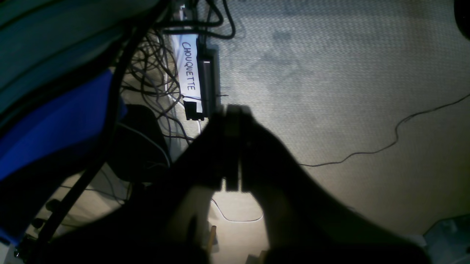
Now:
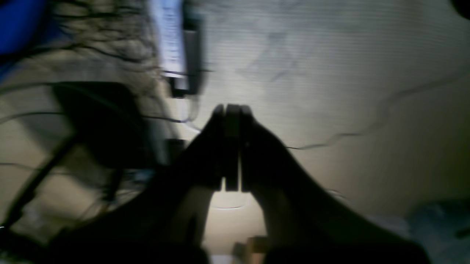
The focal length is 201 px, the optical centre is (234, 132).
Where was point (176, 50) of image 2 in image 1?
[193, 78]
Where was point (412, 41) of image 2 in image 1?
[421, 65]
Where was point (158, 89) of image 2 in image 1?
[176, 112]
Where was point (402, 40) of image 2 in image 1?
[410, 64]
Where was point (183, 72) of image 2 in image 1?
[199, 97]
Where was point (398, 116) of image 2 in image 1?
[411, 135]
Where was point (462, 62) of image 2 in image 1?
out of view
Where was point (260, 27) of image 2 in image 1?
[272, 55]
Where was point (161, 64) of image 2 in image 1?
[180, 90]
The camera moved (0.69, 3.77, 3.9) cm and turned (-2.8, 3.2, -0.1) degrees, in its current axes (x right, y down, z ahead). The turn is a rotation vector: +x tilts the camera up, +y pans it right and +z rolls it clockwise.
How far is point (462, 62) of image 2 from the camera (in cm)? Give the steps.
Same point in image 1: out of view, so can't triangulate
Estimated depth ≈ 67.2 cm
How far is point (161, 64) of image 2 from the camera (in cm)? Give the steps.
Same point in image 1: (180, 90)
Lens distortion: small
With the camera's turn undone = (180, 90) rotated by (2.8, -3.2, 0.1) degrees = (167, 79)
Parallax in y = 79 − 64 = 15 px
Pixels from centre = 79 − 132 = -53 px
Depth = (focal length × move down − pixels from centre × move ahead) / parallax = (201 × 3.77 − (-53) × 3.9) / 15 = (757.77 − (-206.7)) / 15 = 964.47 / 15 = 64.3 cm
